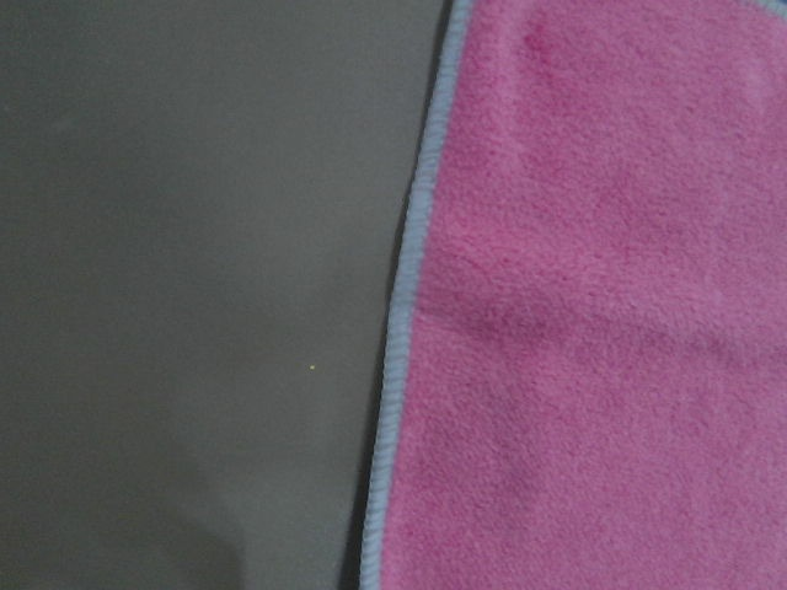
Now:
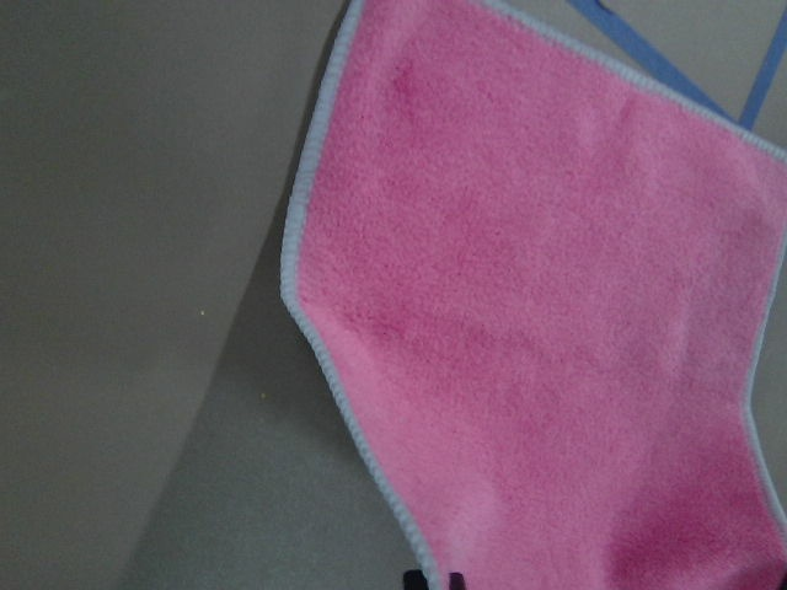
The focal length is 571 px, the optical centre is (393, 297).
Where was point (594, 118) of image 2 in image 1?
[760, 70]
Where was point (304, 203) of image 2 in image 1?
[429, 188]
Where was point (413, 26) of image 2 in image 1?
out of view
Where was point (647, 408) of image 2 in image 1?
out of view
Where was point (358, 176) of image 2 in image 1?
[494, 152]
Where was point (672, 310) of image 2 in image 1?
out of view
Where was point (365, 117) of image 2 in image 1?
[498, 81]
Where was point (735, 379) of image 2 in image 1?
out of view
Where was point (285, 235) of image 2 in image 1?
[412, 230]
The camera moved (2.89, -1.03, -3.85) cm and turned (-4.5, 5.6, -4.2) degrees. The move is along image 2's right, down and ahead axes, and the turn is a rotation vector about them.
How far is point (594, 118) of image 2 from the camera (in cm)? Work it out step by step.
In image 1: (760, 70)
Lens distortion: small
With the camera's turn undone = (760, 70) rotated by (4.5, -5.6, 4.2) degrees = (712, 56)
Disparity in x = 712 - 594 = 118 px
Pixels from centre = 712 - 393 = 319 px
Depth = (focal length × move right - pixels from centre × move ahead) / disparity = (571 × 2.89 - 319 × (-3.85)) / 118 = (1650.19 - (-1228.15)) / 118 = 2878.34 / 118 = 24.4 cm
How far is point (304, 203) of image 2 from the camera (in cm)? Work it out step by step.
In image 1: (429, 188)
Lens distortion: small
With the camera's turn undone = (429, 188) rotated by (4.5, -5.6, 4.2) degrees = (383, 142)
Disparity in x = 383 - 304 = 79 px
Pixels from centre = 383 - 393 = -10 px
Depth = (focal length × move right - pixels from centre × move ahead) / disparity = (571 × 2.89 - (-10) × (-3.85)) / 79 = (1650.19 - 38.5) / 79 = 1611.69 / 79 = 20.4 cm
